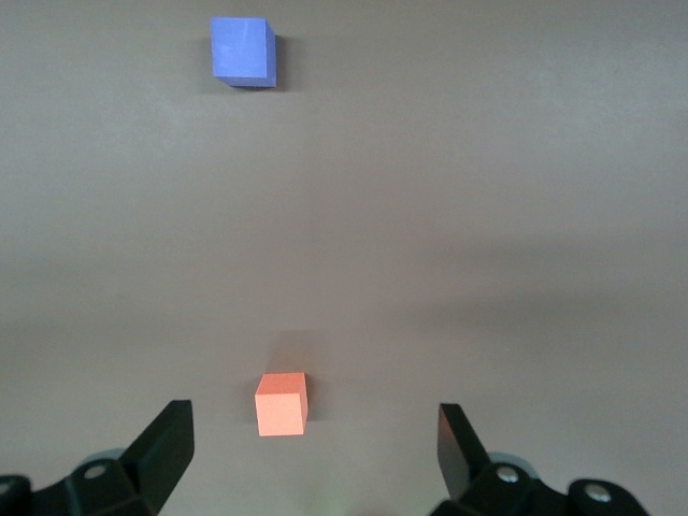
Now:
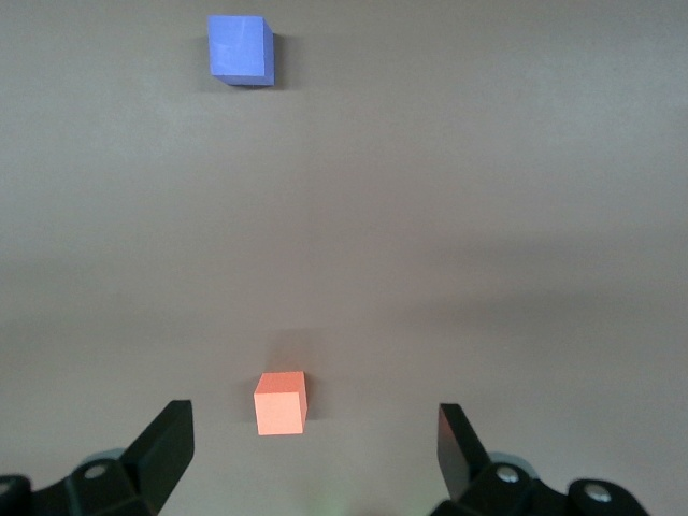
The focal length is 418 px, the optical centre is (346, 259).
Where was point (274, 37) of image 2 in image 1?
[277, 38]
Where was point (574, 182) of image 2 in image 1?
[575, 184]
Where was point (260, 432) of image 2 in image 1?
[261, 433]
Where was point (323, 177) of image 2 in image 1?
[324, 179]
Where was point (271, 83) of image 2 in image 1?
[273, 84]
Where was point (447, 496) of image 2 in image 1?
on the gripper
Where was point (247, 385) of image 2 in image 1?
[248, 386]
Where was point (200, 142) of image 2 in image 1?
[202, 143]
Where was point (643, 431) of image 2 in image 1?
[644, 433]
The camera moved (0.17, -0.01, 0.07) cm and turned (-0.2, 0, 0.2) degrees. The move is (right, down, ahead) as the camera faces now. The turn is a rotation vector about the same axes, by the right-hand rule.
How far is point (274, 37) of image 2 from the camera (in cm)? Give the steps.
Match in image 1: (277, 38)
Lens distortion: small
Corrected for the turn = (277, 38) rotated by (0.2, 0, -0.2) degrees = (276, 36)
Parallax in x = 276 - 274 = 2 px, too small to triangulate
Depth by eye ~ 50.2 cm
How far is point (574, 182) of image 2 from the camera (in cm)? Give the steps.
Match in image 1: (575, 184)
Lens distortion: small
Corrected for the turn = (575, 184) rotated by (0.2, 0, -0.2) degrees = (575, 182)
Parallax in x = 575 - 574 = 1 px, too small to triangulate
Depth by eye ~ 53.9 cm
